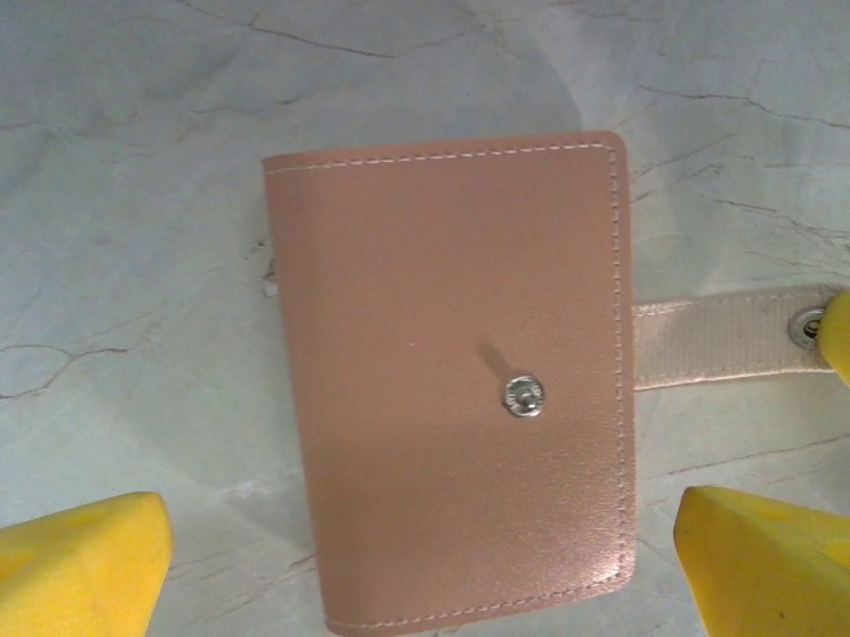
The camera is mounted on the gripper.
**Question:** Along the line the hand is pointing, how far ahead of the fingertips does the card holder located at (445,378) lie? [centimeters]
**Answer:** 2.3 cm

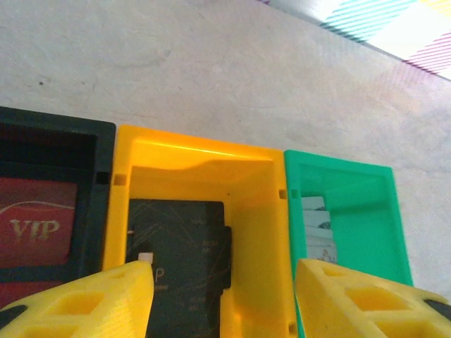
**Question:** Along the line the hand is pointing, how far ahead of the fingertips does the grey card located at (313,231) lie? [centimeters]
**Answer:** 16.4 cm

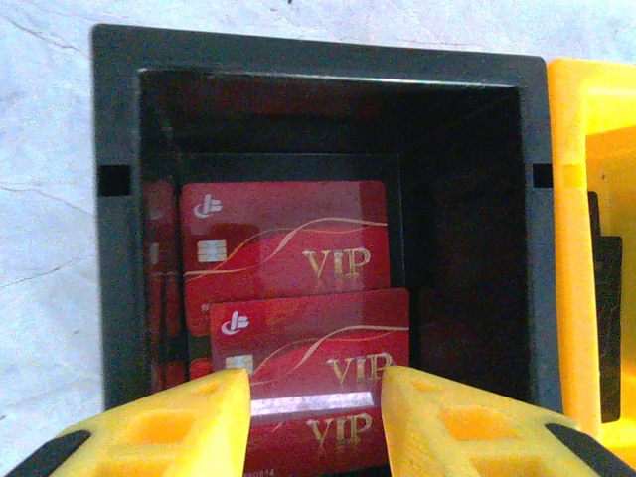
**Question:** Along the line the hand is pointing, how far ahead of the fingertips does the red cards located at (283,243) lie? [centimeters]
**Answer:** 7.7 cm

